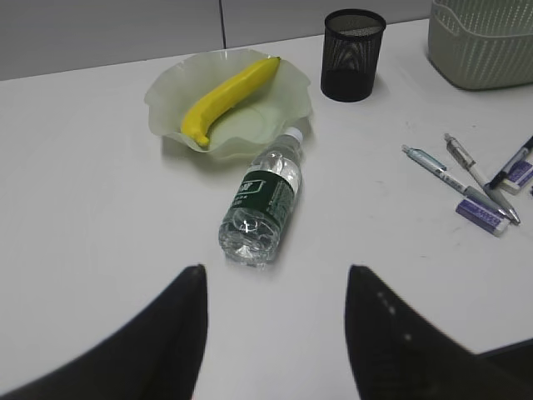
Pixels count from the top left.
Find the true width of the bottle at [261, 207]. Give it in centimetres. 6 cm
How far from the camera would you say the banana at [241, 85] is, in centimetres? 56 cm
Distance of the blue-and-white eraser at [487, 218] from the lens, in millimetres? 431 mm
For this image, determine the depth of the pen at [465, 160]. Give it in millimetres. 495 mm
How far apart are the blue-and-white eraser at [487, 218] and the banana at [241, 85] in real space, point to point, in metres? 0.34 m
